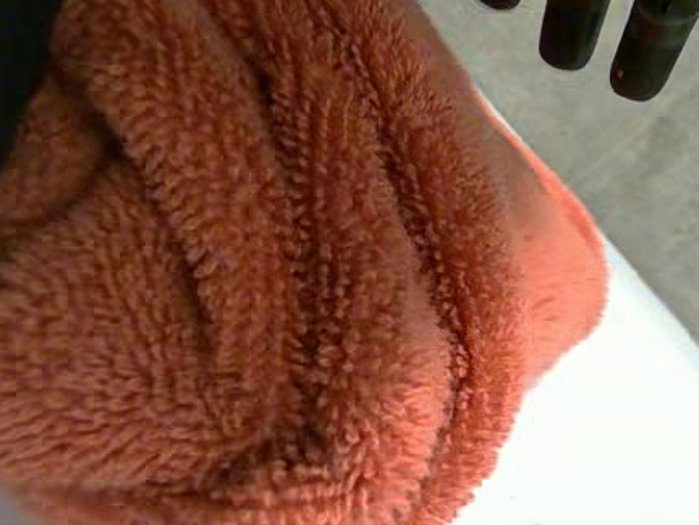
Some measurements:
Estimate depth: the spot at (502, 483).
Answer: I'd say 17.1 cm.
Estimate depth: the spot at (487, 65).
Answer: I'd say 74.0 cm.
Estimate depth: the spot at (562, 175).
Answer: I'd say 68.6 cm.
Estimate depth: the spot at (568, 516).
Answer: I'd say 18.4 cm.
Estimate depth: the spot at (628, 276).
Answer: I'd say 57.5 cm.
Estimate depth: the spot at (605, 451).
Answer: I'd say 23.8 cm.
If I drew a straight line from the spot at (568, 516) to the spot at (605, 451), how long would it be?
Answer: I get 6.3 cm.
